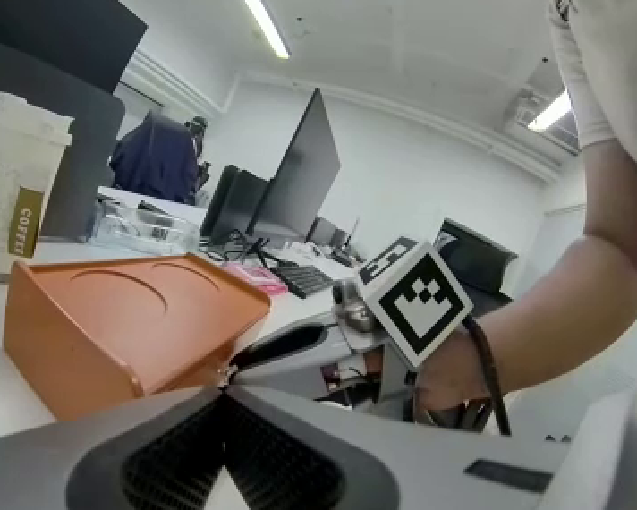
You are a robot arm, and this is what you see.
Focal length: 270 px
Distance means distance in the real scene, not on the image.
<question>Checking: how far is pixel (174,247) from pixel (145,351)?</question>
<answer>approx 0.45 m</answer>
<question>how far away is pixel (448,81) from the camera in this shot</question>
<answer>About 3.47 m from the camera.</answer>
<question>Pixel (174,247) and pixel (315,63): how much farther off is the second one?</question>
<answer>It's 3.34 m farther away.</answer>
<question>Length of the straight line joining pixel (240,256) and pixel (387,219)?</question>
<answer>Approximately 3.36 m.</answer>
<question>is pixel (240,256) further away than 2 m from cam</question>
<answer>No</answer>
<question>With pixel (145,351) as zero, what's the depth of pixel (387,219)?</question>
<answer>It's 3.77 m deeper.</answer>
